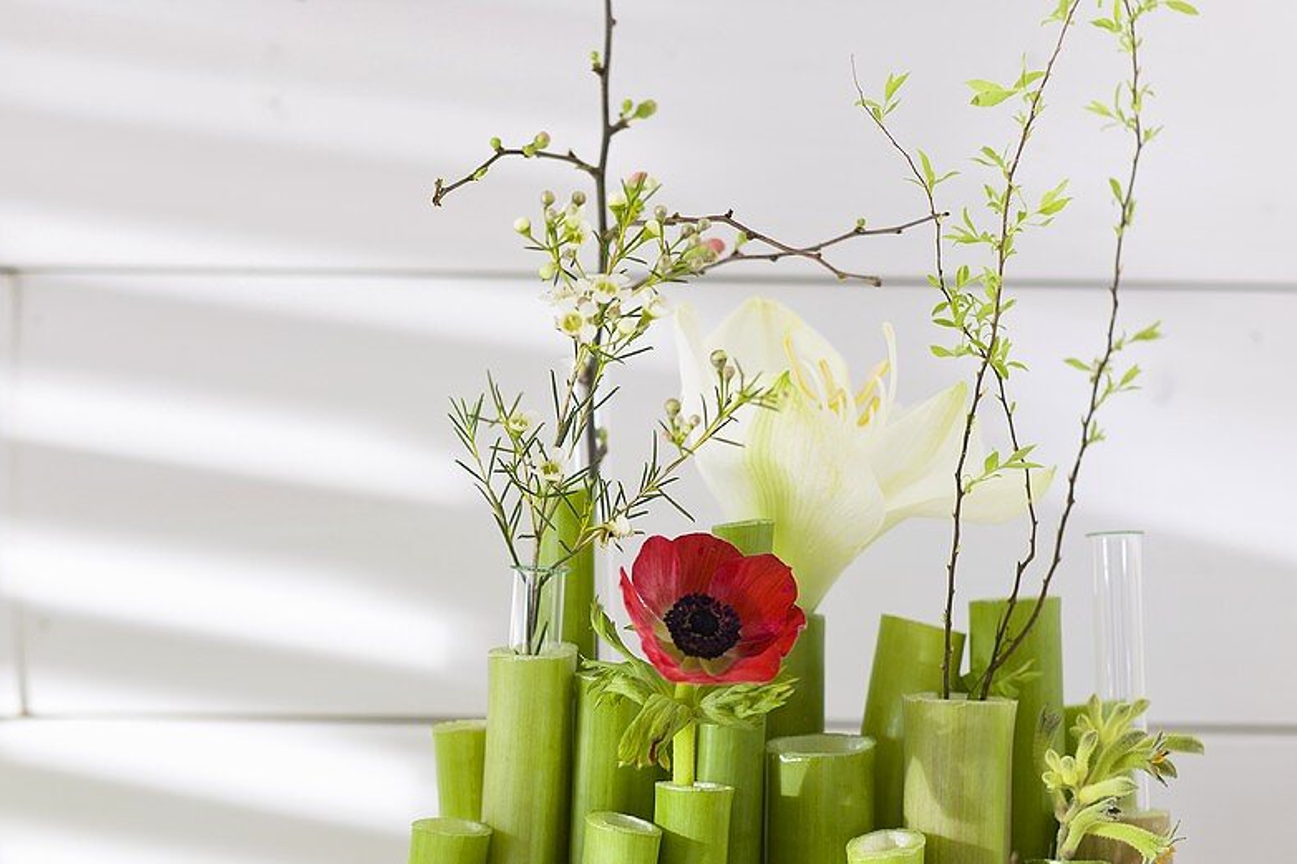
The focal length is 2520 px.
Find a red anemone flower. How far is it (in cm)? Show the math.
Location: (712, 609)
Edge pixels: (619, 576), (793, 642)
Size in the image = √((793 − 619)² + (642 − 576)²) = 186 px
True size ≈ 6.6 cm
Distance from the camera = focal length × true size ÷ size in the image = 2520 × 6.6 ÷ 186 = 89.4 cm
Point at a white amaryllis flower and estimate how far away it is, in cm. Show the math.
Location: (831, 445)
Edge pixels: (679, 350), (1010, 518)
Size in the image = √((1010 − 679)² + (518 − 350)²) = 371 px
True size ≈ 14.1 cm
Distance from the camera = focal length × true size ÷ size in the image = 2520 × 14.1 ÷ 371 = 95.8 cm
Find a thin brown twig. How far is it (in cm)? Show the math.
Location: (796, 251)
Edge pixels: (669, 223), (934, 219)
Size in the image = √((934 − 669)² + (223 − 219)²) = 265 px
True size ≈ 10.3 cm
Distance from the camera = focal length × true size ÷ size in the image = 2520 × 10.3 ÷ 265 = 97.9 cm
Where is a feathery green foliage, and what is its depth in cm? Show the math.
Location: (1112, 778)
Edge pixels: (1065, 859), (1138, 698)
Size in the image = √((1138 − 1065)² + (859 − 698)²) = 177 px
True size ≈ 6.4 cm
Distance from the camera = focal length × true size ÷ size in the image = 2520 × 6.4 ÷ 177 = 91.1 cm
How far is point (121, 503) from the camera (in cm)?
116.1
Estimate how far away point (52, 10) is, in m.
1.136
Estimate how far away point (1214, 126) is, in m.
1.141
